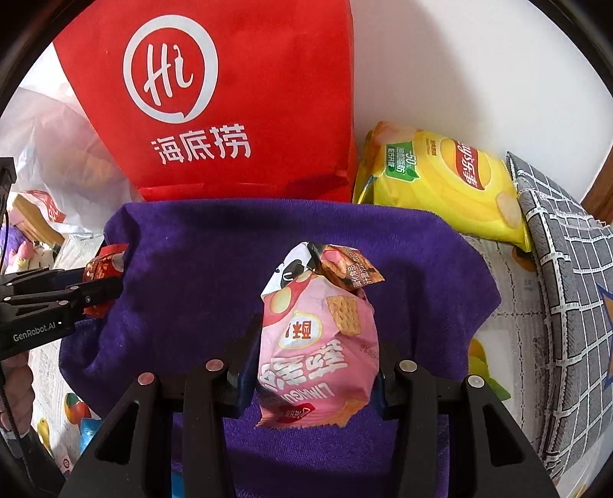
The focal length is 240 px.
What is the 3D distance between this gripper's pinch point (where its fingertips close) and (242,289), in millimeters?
75

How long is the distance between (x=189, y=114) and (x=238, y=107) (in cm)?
3.9

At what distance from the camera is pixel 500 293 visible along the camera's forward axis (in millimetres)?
154

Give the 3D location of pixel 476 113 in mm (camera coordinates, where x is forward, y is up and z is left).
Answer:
(179, 167, -187)

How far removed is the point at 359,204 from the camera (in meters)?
0.171

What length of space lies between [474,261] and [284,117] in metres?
0.161

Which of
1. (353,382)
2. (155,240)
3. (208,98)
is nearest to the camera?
(353,382)

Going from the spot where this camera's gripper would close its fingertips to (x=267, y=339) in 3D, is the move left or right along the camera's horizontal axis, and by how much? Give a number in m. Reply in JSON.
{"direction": "left", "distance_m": 0.017}

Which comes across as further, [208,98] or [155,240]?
[155,240]

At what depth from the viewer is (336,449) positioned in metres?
0.113

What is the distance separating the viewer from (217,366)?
7.3 cm

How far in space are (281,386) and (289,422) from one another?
0.69 inches

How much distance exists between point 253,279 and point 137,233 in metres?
0.165

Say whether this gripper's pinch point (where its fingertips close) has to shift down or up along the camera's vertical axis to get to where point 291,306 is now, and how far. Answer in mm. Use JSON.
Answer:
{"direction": "up", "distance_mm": 20}

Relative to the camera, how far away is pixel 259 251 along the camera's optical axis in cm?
19.3

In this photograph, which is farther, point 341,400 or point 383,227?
point 383,227

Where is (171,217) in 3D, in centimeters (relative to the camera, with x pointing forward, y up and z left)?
(20.3, 4.4, 13.9)

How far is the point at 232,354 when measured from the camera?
79mm

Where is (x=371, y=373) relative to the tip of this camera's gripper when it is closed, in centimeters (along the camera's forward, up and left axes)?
(-5.7, -0.2, -1.9)

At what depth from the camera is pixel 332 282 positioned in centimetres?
9.3

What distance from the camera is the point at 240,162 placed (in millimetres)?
153

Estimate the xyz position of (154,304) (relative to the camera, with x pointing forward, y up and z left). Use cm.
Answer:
(17.8, -4.0, 14.3)

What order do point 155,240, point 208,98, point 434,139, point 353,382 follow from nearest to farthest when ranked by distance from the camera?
point 353,382, point 208,98, point 434,139, point 155,240

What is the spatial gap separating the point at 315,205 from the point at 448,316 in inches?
4.81

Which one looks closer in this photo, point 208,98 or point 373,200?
point 208,98

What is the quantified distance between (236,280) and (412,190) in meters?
0.158

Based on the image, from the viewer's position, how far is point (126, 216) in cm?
20.6
